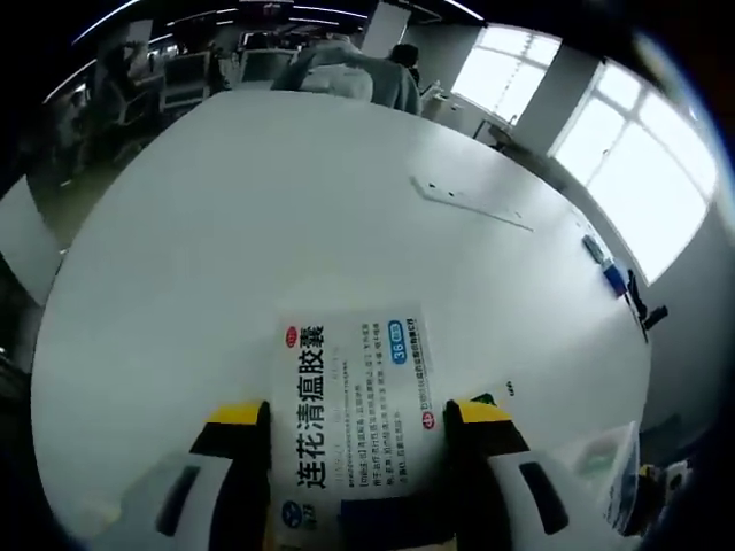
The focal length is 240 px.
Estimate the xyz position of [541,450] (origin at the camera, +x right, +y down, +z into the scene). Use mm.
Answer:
(168, 150, 147)

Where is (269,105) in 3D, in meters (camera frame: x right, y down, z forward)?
(-0.229, -0.451, 0.416)

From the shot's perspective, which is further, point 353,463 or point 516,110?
point 516,110

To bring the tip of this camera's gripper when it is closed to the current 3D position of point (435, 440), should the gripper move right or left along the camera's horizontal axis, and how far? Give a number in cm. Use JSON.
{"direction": "right", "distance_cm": 3.2}

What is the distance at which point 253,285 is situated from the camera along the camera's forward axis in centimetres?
16.2

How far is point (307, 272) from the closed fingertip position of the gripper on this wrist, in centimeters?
9.7

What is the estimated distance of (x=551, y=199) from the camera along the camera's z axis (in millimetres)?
738

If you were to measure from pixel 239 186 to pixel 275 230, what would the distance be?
3.35 inches

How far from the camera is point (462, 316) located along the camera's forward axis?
20.6 cm

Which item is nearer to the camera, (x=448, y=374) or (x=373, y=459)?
(x=373, y=459)

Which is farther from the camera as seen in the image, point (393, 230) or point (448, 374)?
point (393, 230)

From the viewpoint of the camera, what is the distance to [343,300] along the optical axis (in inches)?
7.02

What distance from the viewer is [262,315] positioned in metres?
0.153

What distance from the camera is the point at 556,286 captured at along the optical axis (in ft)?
1.023

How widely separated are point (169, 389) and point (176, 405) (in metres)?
0.011

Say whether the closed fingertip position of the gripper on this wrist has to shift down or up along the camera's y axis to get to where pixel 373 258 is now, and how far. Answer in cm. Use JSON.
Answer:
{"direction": "up", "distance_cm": 8.1}

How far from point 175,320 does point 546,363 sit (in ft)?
1.144

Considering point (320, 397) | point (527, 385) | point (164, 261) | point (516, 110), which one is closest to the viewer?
point (320, 397)

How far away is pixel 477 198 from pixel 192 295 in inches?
17.18

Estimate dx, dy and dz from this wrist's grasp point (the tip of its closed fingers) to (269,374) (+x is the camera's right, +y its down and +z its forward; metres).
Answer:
(-0.055, -0.001, 0.008)

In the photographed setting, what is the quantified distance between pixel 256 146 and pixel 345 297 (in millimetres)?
275

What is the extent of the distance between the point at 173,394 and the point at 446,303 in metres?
0.222

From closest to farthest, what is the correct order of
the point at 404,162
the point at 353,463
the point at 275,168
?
the point at 353,463, the point at 275,168, the point at 404,162

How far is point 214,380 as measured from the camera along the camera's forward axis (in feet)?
0.390

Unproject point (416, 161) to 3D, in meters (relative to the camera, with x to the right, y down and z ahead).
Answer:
(0.093, -0.239, 0.385)

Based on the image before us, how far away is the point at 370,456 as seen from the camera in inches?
3.28

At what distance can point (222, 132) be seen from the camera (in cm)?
28.8
